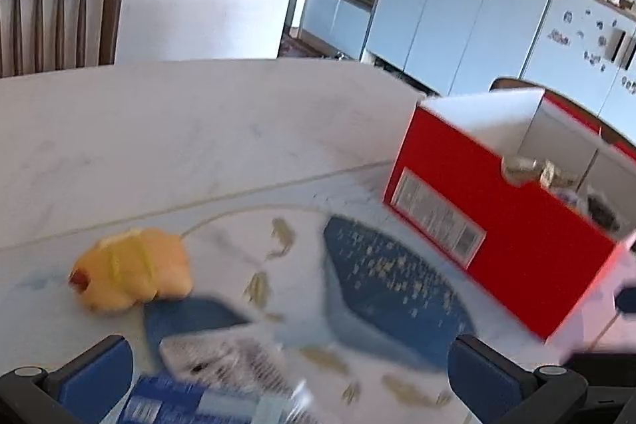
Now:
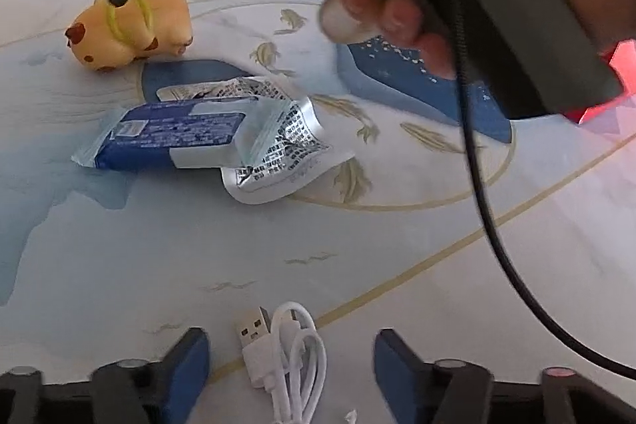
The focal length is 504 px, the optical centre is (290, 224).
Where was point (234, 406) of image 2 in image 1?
out of view
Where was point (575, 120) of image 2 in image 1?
[542, 336]
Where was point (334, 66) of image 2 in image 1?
[323, 306]
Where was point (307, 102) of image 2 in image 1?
[301, 378]
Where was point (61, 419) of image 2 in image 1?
on the gripper
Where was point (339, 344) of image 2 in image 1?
out of view
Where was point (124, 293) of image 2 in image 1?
out of view
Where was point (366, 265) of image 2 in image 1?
out of view
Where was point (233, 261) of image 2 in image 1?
out of view
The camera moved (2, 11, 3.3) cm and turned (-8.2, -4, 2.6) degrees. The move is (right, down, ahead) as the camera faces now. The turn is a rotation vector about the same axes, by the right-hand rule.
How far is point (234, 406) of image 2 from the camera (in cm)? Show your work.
Same point in image 1: out of view, so can't triangulate
Depth ~ 15.8 cm
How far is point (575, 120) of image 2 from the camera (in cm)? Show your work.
Same point in image 1: (542, 336)
Lens distortion: too large to triangulate
Depth ~ 33.0 cm
